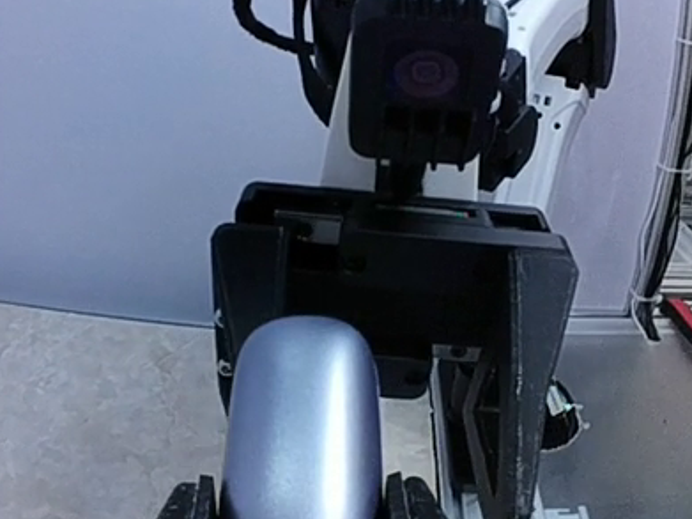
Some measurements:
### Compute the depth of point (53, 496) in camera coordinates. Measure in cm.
47.4

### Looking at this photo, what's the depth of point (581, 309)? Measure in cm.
79.0

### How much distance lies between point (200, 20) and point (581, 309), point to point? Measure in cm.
59.5

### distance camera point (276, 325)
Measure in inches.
4.2

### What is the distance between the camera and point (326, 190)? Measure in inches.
7.8

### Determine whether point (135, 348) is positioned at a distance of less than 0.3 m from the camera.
no

